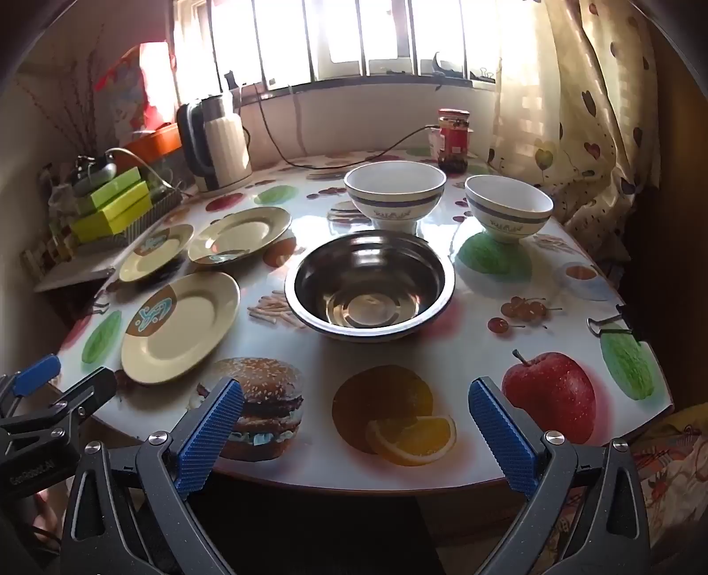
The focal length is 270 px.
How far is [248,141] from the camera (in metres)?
0.65

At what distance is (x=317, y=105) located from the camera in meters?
0.60

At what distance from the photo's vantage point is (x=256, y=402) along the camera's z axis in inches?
6.76

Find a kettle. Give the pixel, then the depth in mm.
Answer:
[219, 144], 464 mm

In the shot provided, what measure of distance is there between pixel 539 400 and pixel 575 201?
1.901 ft

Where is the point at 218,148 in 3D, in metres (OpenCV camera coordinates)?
(-0.291, -0.327, 0.467)

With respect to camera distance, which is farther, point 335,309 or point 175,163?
point 175,163

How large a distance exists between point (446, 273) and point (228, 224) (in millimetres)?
320

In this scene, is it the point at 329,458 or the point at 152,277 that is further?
the point at 152,277

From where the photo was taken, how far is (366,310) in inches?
8.90

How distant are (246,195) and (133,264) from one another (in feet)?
0.86

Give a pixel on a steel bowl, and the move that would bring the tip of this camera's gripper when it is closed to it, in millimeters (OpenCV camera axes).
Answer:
[370,288], offset (14, -47, 111)

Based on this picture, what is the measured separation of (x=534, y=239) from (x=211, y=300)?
0.39 m

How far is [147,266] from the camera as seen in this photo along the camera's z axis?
12.92 inches

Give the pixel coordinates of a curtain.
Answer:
(589, 102)

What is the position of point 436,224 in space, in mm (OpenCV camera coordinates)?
(105, -96, 326)

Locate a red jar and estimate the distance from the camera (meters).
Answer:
(454, 139), 0.445 meters

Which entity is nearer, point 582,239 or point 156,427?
point 156,427

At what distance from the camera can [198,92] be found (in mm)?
553

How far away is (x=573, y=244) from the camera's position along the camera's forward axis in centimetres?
27.3

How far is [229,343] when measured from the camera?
8.42 inches
